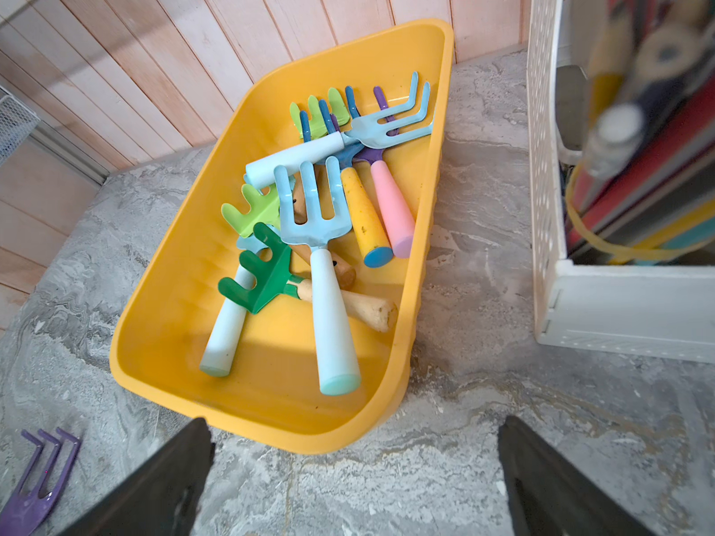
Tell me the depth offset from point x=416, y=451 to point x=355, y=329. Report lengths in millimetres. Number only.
53
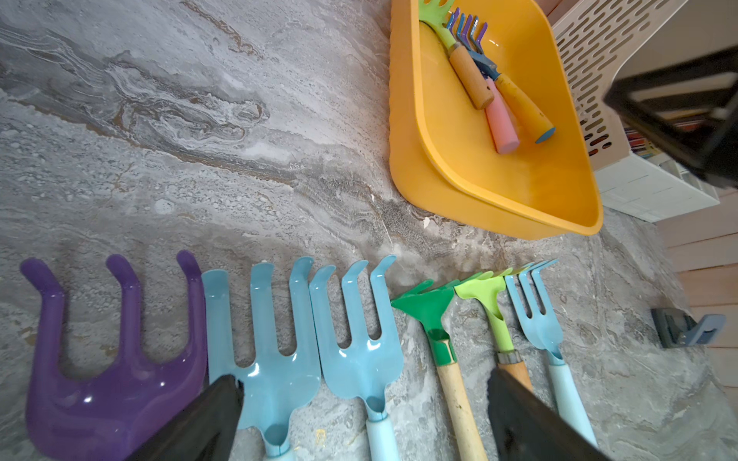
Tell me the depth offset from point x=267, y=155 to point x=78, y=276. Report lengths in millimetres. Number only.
-66
